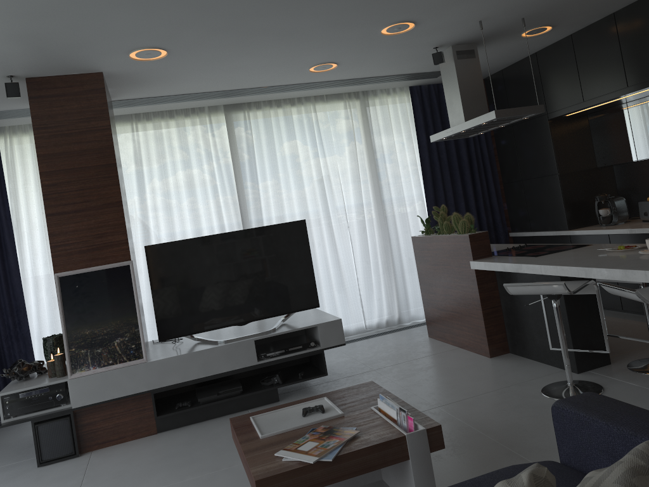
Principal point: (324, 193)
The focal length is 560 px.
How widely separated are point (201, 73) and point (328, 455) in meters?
3.10

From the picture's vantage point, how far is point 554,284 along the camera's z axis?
3.15 metres

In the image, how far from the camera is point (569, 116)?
5553 millimetres

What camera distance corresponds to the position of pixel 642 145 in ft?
16.7

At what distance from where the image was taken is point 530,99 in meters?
5.72

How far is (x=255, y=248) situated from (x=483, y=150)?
331 cm

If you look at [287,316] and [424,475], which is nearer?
[424,475]

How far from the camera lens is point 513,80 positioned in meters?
5.95

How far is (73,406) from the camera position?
3.67 meters

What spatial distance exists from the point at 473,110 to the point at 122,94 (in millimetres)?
2953

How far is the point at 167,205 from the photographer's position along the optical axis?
5.42 m

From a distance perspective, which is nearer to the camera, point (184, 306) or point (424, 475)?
point (424, 475)

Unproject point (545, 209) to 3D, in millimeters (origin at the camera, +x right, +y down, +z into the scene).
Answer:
(2271, 165, 5757)

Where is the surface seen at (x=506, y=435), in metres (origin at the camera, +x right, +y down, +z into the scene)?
(0.95, 1.27, 2.93)

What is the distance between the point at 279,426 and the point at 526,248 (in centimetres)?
274

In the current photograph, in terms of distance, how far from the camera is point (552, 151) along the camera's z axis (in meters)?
5.52

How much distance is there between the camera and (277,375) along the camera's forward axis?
409 cm

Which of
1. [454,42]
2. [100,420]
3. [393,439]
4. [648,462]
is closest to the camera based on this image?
[648,462]

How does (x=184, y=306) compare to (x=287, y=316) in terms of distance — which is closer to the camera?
(x=184, y=306)

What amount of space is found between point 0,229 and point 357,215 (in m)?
3.40

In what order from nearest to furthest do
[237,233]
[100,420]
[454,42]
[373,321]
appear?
[100,420] → [237,233] → [454,42] → [373,321]

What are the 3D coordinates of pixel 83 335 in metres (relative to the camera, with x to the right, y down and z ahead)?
(-1.62, 0.95, 3.75)

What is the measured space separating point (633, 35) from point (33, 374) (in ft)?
17.3
